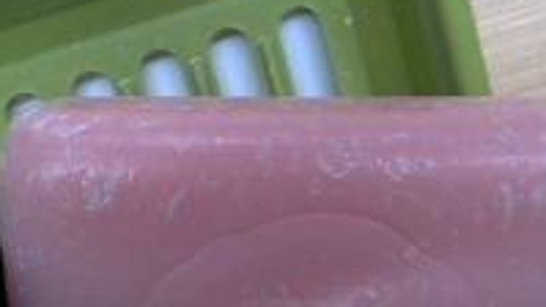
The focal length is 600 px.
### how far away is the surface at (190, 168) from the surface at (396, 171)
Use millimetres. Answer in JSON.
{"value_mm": 23}

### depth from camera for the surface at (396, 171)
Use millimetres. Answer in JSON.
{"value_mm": 69}

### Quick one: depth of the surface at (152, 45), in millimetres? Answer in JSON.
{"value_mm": 145}

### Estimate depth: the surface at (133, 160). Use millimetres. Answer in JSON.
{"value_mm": 67}

